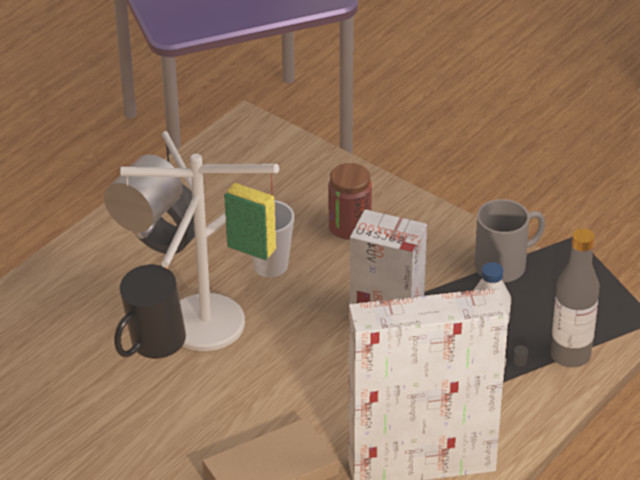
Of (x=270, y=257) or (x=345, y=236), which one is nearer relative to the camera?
(x=270, y=257)

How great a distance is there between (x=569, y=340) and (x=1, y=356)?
2.729 feet

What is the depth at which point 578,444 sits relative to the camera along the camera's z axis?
3.781 meters

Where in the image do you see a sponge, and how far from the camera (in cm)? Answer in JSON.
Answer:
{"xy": [250, 221], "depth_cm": 276.9}

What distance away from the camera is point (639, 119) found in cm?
452.3

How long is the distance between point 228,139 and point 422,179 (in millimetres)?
1101

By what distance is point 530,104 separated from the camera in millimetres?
4566

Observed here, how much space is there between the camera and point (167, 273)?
8.793ft

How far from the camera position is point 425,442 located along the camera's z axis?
271.7 centimetres

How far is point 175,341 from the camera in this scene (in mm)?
2711

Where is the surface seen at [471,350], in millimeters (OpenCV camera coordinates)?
(197, 144, 2613)

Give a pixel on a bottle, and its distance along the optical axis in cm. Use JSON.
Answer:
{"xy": [576, 305], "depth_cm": 284.6}

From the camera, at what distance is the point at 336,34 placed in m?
4.774

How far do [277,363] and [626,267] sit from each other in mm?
1404

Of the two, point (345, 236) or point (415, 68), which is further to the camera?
point (415, 68)

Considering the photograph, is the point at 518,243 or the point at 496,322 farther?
the point at 518,243

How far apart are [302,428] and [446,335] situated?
318 millimetres

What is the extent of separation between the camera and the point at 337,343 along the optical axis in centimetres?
297.0

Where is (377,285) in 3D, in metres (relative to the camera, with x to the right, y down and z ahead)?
(0.084, 0.067, 2.940)
